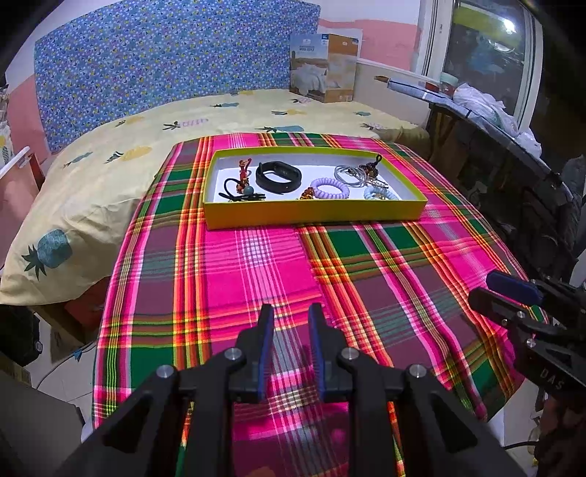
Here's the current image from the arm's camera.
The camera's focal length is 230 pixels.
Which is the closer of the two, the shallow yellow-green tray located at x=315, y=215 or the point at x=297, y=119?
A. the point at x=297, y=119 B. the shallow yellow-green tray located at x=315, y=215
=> B
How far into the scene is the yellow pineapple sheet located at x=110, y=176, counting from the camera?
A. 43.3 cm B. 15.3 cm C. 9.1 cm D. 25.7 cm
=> A
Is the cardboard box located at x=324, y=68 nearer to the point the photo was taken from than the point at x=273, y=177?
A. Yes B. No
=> B
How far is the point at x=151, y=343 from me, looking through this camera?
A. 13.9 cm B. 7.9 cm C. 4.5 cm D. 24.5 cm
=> A
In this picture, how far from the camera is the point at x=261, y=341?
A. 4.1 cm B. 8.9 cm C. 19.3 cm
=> B
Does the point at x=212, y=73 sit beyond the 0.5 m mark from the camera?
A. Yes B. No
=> A
